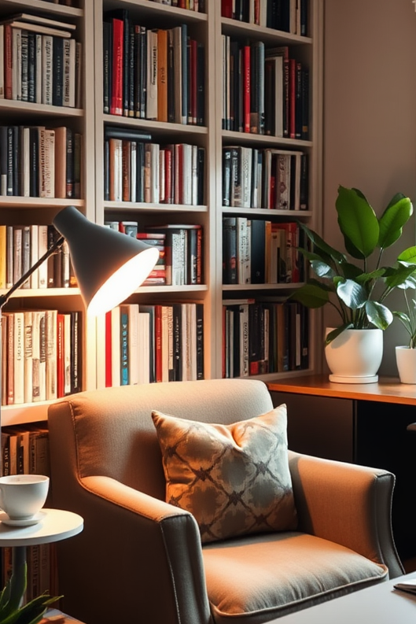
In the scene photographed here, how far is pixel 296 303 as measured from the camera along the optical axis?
13.7ft

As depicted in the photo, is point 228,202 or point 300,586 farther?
point 228,202

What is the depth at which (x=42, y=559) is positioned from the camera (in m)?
3.15

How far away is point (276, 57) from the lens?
4038 mm

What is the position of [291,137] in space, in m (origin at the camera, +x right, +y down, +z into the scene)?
(0.33, -0.68, 4.10)

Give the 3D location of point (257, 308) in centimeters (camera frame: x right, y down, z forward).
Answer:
(19, -1, 399)

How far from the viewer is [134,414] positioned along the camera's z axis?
309cm

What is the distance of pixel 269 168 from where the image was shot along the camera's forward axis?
4.00 m

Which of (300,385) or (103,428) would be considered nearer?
(103,428)

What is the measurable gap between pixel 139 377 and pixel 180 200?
2.06 ft

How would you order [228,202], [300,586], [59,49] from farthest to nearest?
[228,202]
[59,49]
[300,586]

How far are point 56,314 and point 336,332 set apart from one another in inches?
44.2

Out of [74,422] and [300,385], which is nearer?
[74,422]

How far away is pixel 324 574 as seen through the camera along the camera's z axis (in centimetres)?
276

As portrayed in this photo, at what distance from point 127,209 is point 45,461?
899mm

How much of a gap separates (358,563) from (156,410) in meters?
0.74

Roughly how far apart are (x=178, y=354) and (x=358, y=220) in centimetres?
86

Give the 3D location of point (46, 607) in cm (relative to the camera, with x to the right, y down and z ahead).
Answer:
(-38, 71, 256)

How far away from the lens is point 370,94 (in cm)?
413

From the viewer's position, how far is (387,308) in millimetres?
4018

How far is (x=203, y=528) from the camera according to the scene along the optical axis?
2940 mm

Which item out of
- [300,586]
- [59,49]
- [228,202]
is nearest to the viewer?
[300,586]

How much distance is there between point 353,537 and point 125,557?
2.20 feet
